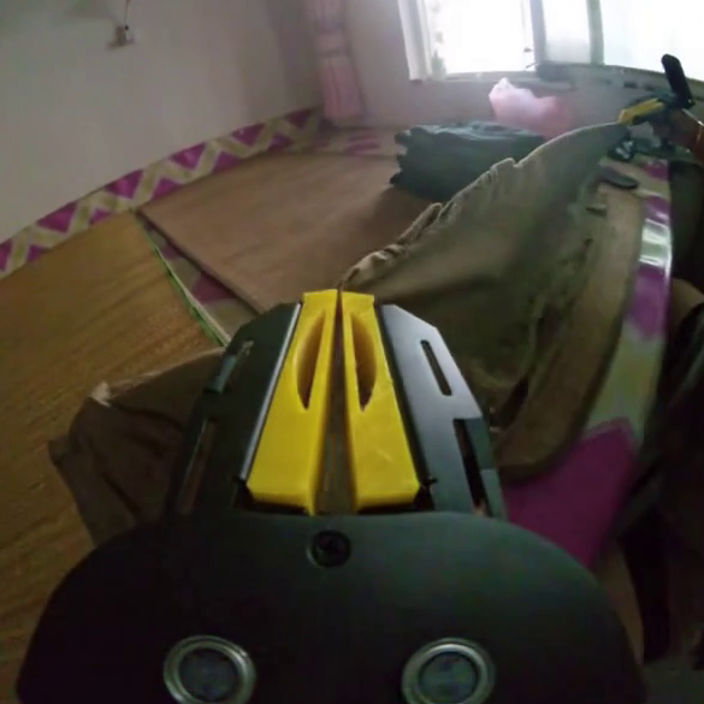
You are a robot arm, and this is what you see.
> what's the real distance point (274, 43) to point (268, 101)
roughly 522 mm
> Compare the depth of point (574, 347) and point (54, 382). Which is farther?
point (54, 382)
> I'd like the distance from the camera to point (249, 189).
roughly 1584 mm
> Say which is nearer to the lens: point (274, 43) or point (604, 39).
point (604, 39)
> How far away does point (268, 101) sit from the point where this was shot?
roughly 2241 mm
> How far away from the viewer does point (362, 243) sit?
roughly 959 mm
> Not the pixel distance, the real one: how far is point (54, 382) from point (604, 39)?
roughly 3128 mm
> I'm wondering how far point (362, 243) is from point (574, 347).
roughly 644 mm
